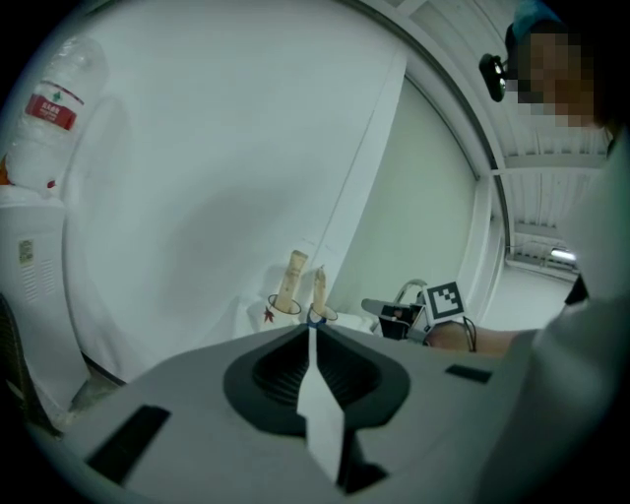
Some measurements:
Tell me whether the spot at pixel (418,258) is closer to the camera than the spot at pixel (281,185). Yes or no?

No

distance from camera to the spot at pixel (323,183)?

The depth is 39.8 cm.

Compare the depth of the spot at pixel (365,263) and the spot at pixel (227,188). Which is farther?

The more distant is the spot at pixel (365,263).

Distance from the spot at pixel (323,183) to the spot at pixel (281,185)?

I get 12.0 cm.

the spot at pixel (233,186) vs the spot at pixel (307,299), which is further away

I'd go with the spot at pixel (307,299).

